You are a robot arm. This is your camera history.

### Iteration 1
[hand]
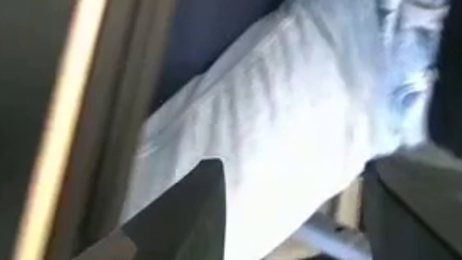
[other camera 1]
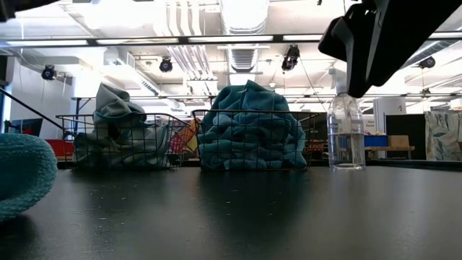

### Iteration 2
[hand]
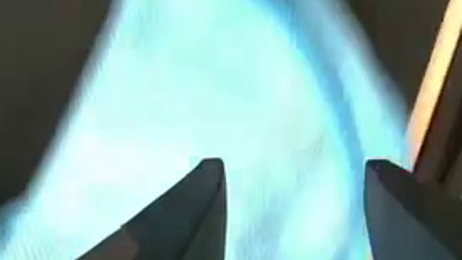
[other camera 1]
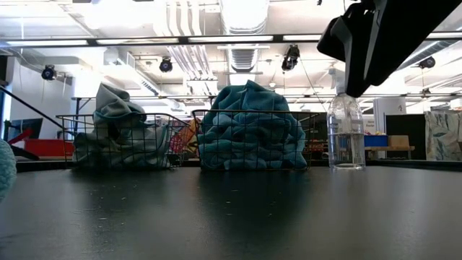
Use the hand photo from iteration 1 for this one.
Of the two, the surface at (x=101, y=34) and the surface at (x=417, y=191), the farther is the surface at (x=101, y=34).
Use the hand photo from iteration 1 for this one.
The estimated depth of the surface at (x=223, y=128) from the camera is 48.8 cm.

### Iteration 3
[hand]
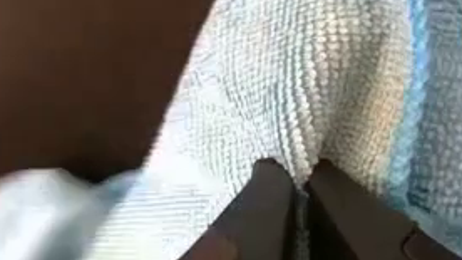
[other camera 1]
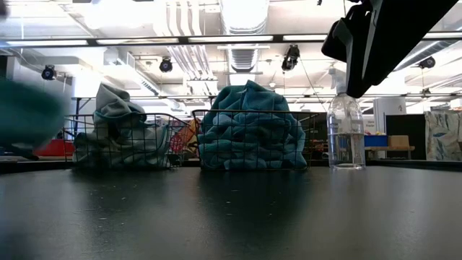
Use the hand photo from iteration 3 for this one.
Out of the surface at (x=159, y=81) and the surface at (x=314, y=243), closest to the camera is the surface at (x=314, y=243).
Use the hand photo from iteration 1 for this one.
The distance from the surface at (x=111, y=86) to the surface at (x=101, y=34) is 1.3 cm.
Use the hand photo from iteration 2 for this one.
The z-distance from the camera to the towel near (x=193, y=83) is 17.6 cm.
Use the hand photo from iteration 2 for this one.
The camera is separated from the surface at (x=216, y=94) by 17.7 cm.
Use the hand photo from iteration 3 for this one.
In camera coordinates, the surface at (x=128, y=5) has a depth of 16.6 cm.
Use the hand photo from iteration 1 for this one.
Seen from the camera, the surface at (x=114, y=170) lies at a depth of 13.5 cm.
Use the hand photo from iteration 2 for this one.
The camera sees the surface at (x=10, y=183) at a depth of 19.4 cm.
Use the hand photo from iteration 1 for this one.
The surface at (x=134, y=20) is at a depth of 12.9 cm.
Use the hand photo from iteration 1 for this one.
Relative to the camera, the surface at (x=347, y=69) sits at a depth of 55.4 cm.
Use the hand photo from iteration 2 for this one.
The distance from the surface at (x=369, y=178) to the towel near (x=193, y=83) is 8.7 cm.
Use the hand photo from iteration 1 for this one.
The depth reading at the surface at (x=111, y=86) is 12.8 cm.
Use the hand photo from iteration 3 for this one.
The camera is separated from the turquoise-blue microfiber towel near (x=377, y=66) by 10.0 cm.
